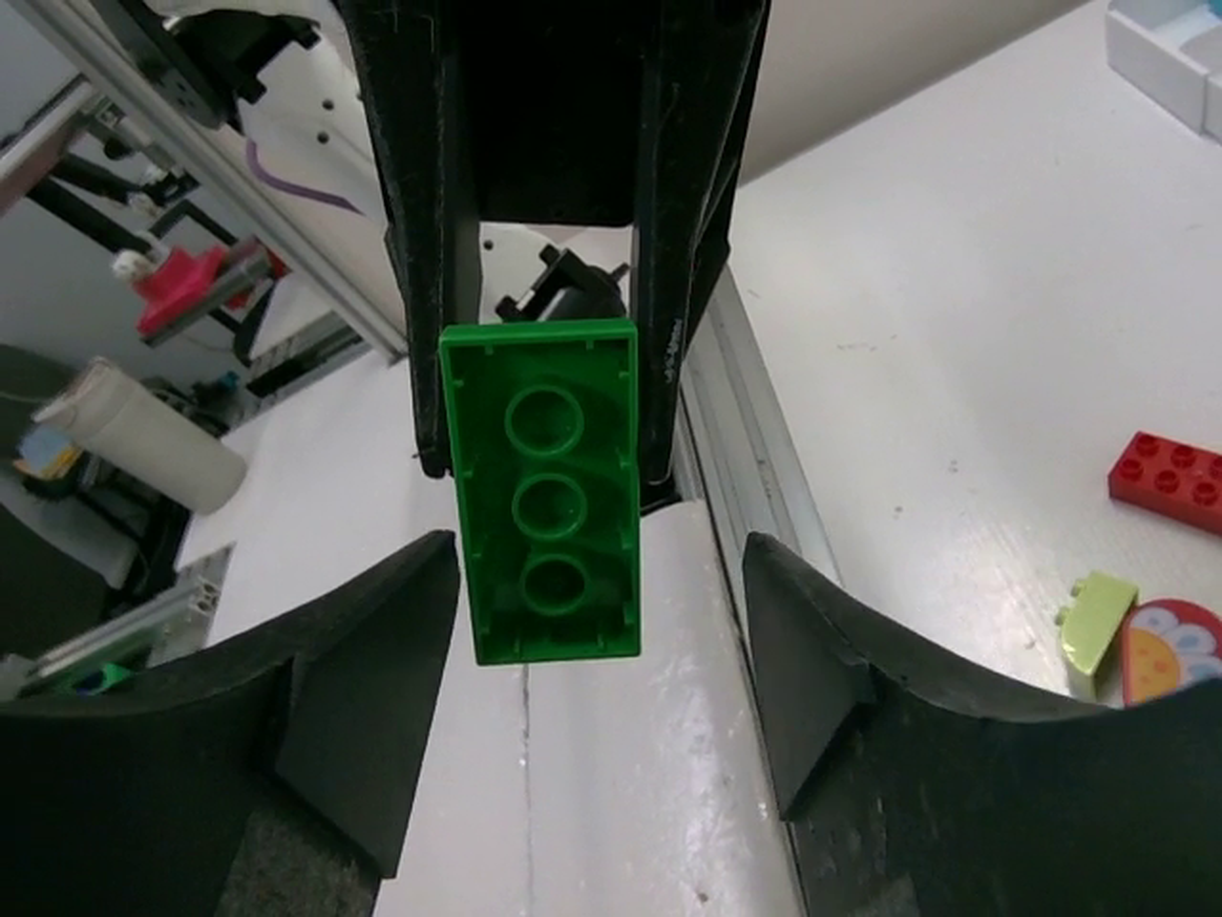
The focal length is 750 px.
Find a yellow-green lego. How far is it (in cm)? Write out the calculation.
Position in the image: (1096, 621)
Edge pixels: (1067, 677), (1111, 575)
Apparent size = √((1111 - 1067)² + (677 - 575)²) = 111 px
Physical size ≈ 4.9 cm
Distance = focal length × physical size / apparent size = 750 × 4.9 / 111 = 33.1 cm
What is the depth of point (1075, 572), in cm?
36.9
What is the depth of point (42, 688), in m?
0.769
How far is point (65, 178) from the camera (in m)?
1.178
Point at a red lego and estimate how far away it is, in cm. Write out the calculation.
Position in the image: (1167, 480)
Edge pixels: (1161, 514), (1185, 446)
Apparent size = √((1185 - 1161)² + (514 - 446)²) = 72 px
Physical size ≈ 3.5 cm
Distance = focal length × physical size / apparent size = 750 × 3.5 / 72 = 36.5 cm
